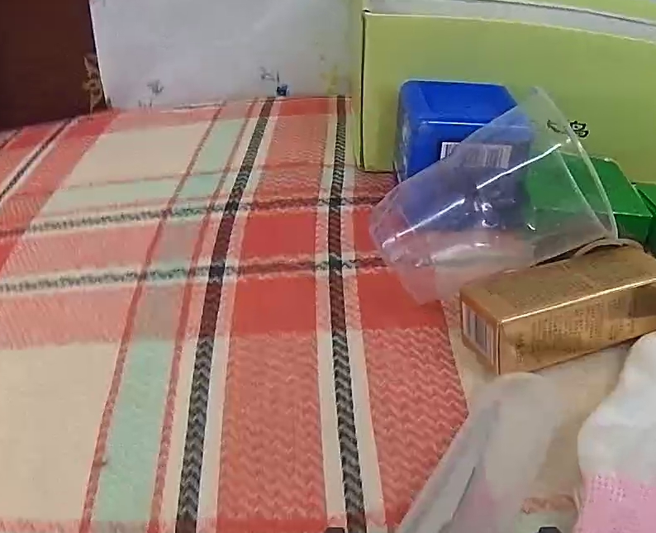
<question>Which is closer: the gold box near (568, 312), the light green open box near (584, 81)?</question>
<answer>It looks like the gold box is nearer.</answer>
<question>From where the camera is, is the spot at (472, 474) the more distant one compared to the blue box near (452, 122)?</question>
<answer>No.</answer>
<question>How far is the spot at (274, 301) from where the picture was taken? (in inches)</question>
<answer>9.7 inches.</answer>
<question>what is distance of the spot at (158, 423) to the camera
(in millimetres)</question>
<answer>The spot at (158, 423) sits about 198 millimetres away.</answer>
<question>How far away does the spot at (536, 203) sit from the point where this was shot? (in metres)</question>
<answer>The camera is 0.205 metres from the spot at (536, 203).</answer>
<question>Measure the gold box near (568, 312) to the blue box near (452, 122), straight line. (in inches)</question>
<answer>Around 3.9 inches, point to point.</answer>
